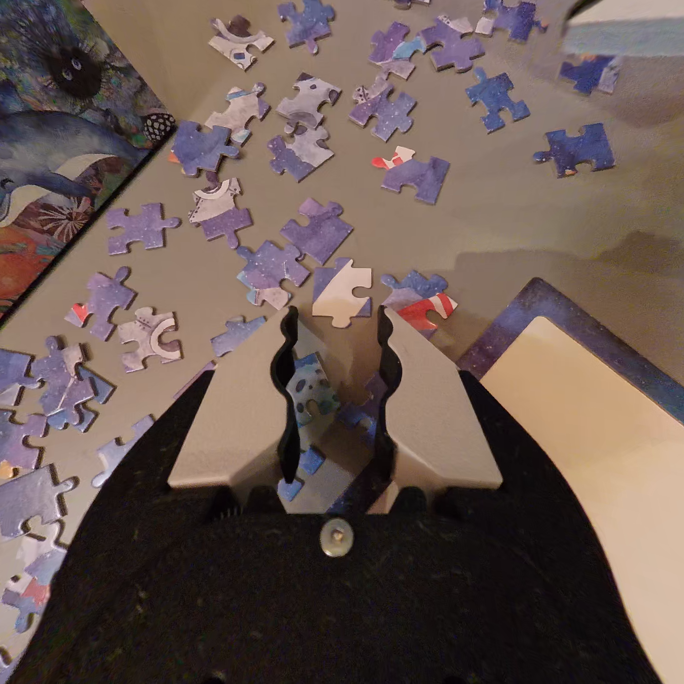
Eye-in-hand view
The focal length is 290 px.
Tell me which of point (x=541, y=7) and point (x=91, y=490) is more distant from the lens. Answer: Point (x=541, y=7).
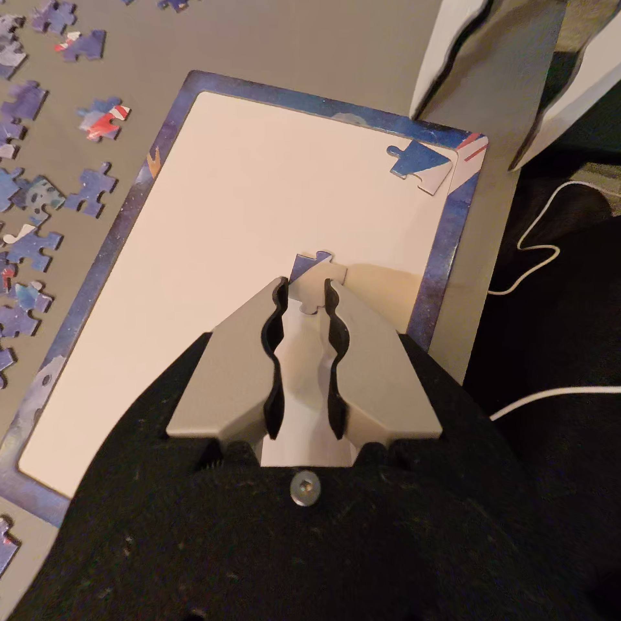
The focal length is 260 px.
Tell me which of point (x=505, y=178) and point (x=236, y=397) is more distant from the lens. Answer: Point (x=505, y=178).
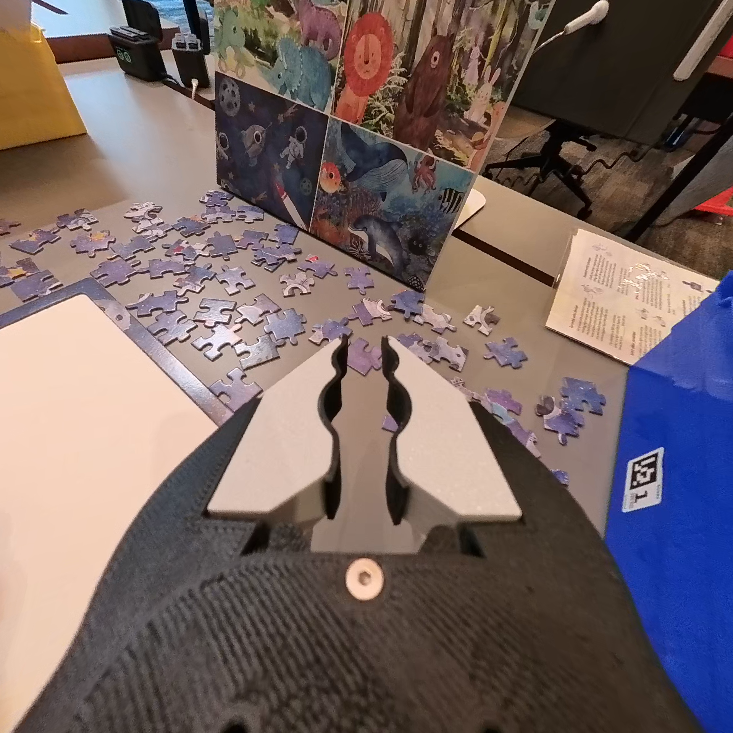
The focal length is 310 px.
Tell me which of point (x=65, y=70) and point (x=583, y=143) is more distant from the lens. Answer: Point (x=583, y=143).
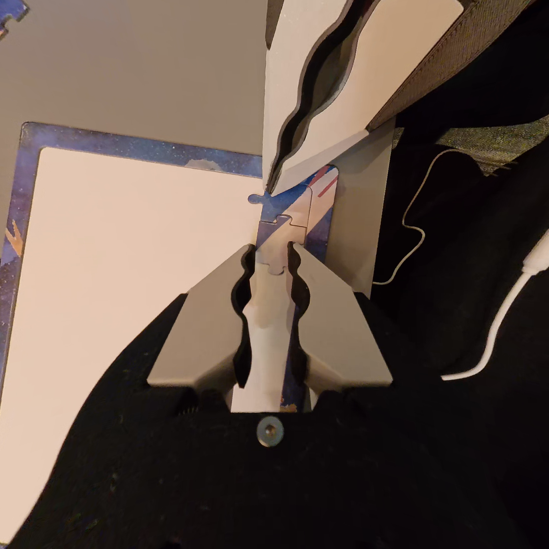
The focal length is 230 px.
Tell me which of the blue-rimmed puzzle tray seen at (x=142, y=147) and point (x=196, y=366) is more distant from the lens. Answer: The blue-rimmed puzzle tray seen at (x=142, y=147).
